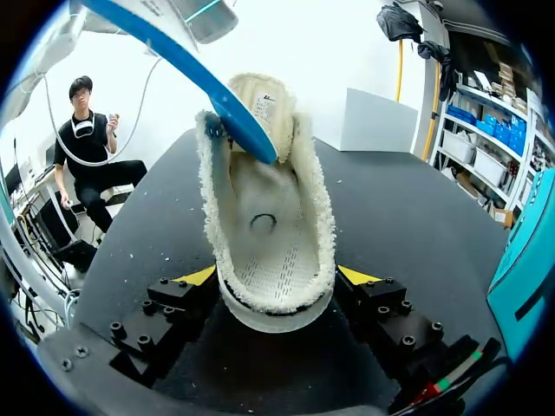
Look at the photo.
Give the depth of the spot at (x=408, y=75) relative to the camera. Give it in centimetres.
117.6
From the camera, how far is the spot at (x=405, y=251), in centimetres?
14.2
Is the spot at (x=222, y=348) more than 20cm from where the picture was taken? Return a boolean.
False
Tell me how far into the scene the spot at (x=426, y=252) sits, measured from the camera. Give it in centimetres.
13.8
